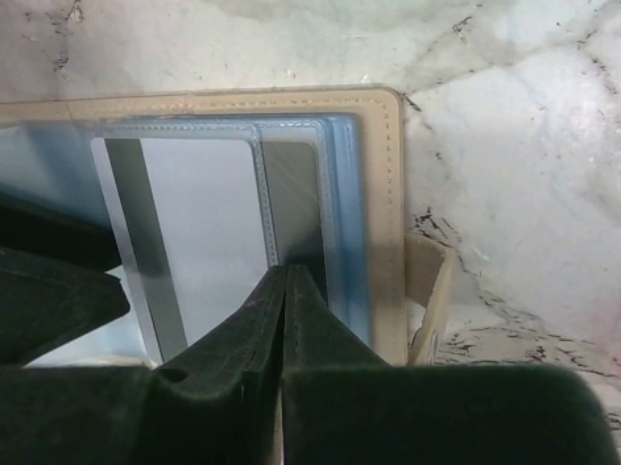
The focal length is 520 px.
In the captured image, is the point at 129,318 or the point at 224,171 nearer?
the point at 224,171

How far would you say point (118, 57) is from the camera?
0.488 feet

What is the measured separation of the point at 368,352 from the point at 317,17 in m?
0.08

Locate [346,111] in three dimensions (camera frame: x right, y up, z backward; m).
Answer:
(0.009, 0.032, -0.134)

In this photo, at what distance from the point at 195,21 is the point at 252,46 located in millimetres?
17

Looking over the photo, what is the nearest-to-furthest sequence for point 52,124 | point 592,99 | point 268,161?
point 592,99
point 268,161
point 52,124

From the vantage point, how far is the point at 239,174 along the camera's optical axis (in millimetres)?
145

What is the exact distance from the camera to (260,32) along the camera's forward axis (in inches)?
5.24

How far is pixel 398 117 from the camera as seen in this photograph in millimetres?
130

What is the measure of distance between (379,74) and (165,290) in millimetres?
99

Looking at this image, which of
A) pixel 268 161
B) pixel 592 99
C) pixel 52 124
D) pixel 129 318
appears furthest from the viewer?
pixel 129 318

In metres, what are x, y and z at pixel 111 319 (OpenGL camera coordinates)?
(-0.062, -0.027, -0.161)

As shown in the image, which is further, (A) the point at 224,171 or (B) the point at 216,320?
(B) the point at 216,320

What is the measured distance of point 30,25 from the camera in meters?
0.15

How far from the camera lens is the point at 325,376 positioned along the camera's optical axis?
34mm

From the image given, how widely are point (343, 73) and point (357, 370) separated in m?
0.11

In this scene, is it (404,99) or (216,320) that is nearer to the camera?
(404,99)

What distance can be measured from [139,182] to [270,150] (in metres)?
0.05

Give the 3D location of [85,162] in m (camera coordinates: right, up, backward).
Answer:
(-0.071, 0.022, -0.162)

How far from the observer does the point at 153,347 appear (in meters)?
0.19

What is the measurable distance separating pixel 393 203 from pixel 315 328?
5.5 centimetres

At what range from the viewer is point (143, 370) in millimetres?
35

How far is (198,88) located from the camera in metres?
0.15
